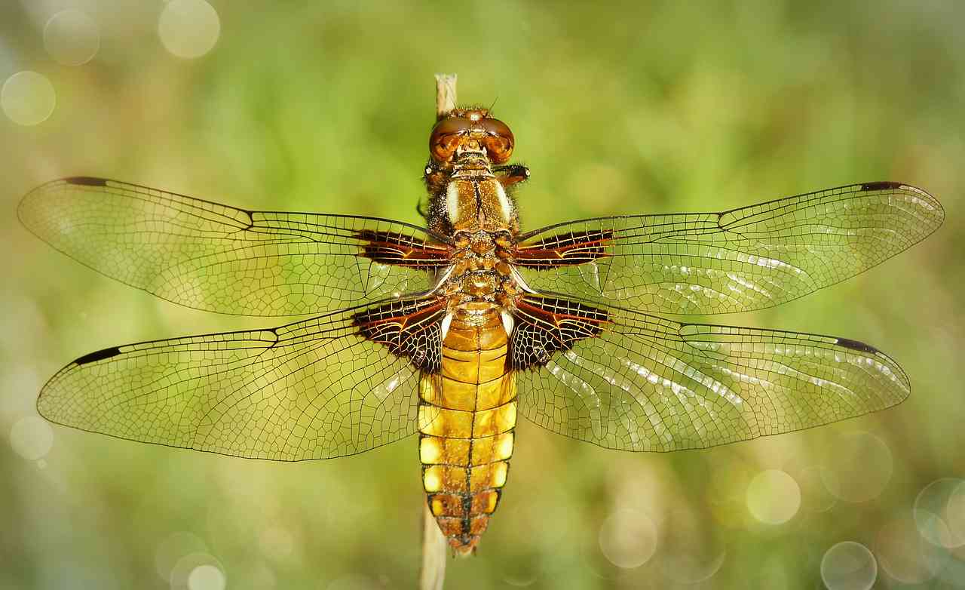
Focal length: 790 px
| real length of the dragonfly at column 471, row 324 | 6.9 cm. |
